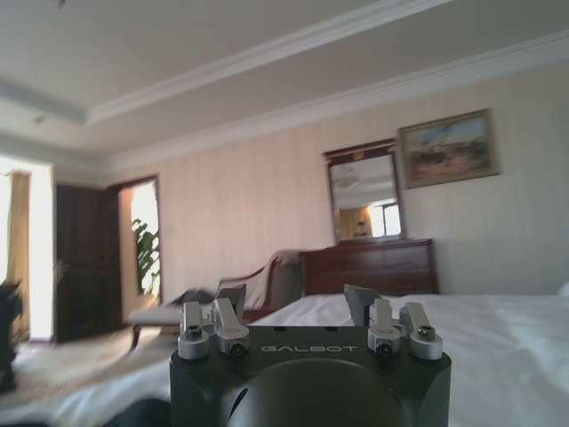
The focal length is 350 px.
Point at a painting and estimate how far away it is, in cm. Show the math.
Position in the image: (446, 148)
Endpoints: (441, 119), (451, 181)
Size in pixels = sqrt((451 - 441)^2 + (181 - 119)^2) = 63 px
Real size ≈ 60.8 cm
Distance = focal length * real size / size in pixels = 350 * 60.8 / 63 = 337.8 cm
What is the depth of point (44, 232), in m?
4.350
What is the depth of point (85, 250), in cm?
461.1
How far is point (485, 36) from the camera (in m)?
2.890
